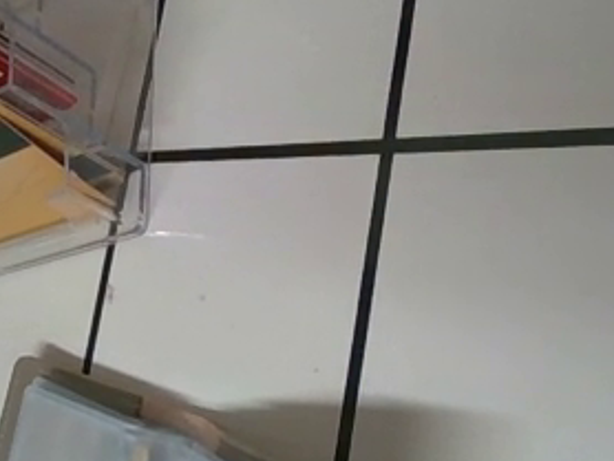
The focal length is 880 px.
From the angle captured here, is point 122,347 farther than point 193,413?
Yes

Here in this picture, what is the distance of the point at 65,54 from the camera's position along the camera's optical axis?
25.4 cm

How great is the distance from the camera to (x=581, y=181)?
186 mm

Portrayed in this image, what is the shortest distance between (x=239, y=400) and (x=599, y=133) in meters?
0.111

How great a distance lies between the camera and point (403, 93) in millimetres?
219

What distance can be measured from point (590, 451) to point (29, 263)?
0.199 metres

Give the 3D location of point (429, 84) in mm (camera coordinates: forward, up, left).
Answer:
(215, 36, -30)

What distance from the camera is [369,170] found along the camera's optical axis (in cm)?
22.0

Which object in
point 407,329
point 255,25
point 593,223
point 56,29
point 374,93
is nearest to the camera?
point 593,223

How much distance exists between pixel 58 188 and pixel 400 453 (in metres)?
0.135

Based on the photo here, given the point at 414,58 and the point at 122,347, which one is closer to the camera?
the point at 414,58

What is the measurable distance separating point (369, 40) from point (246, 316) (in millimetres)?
80

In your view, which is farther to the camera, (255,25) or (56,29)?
(56,29)

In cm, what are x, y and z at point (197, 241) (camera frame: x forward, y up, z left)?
(25.2, -0.3, 3.2)

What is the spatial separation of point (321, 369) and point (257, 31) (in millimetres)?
104

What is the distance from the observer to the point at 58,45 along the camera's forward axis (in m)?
0.252

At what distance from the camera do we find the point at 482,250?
0.643 ft

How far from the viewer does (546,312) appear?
0.184m

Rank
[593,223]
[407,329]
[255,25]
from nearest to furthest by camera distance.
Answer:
[593,223]
[407,329]
[255,25]

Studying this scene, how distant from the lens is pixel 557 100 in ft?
0.635

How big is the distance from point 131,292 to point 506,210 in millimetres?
122

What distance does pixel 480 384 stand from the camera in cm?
18.9

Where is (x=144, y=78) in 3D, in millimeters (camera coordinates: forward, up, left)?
(284, 50, 54)
